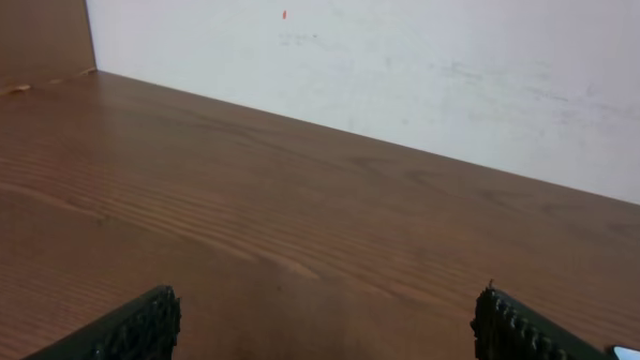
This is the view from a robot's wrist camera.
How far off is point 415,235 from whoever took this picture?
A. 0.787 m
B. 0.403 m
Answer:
B.
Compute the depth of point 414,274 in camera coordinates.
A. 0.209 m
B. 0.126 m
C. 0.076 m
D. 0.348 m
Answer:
D.
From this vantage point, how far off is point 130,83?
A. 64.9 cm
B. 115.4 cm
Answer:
A.
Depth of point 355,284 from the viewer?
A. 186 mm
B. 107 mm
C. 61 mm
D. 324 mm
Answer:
D.
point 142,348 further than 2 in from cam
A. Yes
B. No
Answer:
A.
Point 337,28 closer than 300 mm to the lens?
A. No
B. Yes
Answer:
A.
